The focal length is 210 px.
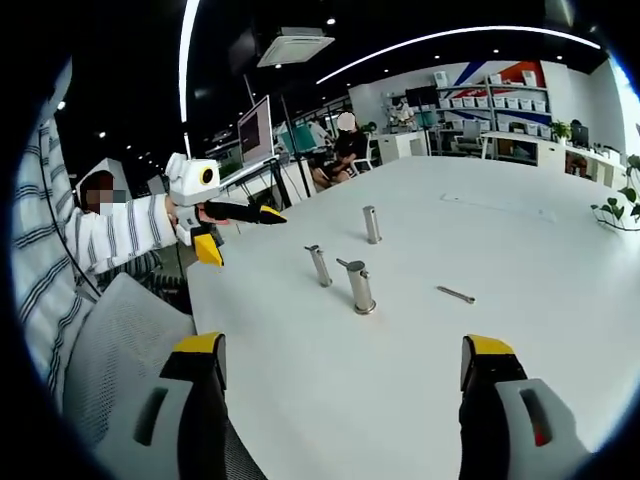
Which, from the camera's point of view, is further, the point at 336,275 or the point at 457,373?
the point at 336,275

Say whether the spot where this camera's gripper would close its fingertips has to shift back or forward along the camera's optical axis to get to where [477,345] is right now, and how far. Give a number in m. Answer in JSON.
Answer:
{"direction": "back", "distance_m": 0.052}

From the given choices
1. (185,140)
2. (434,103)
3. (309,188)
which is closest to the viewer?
(309,188)

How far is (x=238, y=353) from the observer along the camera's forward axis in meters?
0.223

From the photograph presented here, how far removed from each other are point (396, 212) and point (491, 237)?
223mm

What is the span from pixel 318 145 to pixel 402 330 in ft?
6.302

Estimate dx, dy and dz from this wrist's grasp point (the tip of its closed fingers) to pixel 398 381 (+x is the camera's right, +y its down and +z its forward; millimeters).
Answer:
(54, 62, 30)

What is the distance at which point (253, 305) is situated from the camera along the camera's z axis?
0.994 feet

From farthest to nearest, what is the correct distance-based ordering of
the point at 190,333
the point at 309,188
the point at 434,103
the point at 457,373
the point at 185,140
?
the point at 185,140
the point at 434,103
the point at 309,188
the point at 190,333
the point at 457,373

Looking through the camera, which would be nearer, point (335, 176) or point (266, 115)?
point (266, 115)

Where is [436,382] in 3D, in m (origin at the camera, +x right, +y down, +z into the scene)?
(0.091, 0.122, 0.141)

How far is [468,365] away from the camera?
6.8 cm

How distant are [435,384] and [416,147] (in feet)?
13.795

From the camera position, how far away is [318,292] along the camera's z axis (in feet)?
0.969

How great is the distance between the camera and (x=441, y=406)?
11.9 cm

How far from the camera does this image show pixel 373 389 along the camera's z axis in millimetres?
155

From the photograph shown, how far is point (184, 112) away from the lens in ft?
9.878

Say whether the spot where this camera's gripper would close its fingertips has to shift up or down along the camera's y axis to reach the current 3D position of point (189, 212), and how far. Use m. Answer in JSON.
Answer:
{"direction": "up", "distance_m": 0.105}

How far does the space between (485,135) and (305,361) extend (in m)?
3.187

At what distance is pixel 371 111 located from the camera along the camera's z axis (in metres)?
5.050

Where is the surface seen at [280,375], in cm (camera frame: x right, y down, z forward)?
(-5.6, 13.9, 18.8)

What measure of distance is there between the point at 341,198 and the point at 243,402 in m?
0.586

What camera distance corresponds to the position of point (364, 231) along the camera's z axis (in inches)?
16.58

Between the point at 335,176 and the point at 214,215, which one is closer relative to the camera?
the point at 214,215

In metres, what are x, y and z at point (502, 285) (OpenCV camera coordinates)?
(0.215, 0.052, 0.202)

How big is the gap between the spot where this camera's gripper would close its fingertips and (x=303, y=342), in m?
0.117

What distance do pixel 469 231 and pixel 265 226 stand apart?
0.528 m
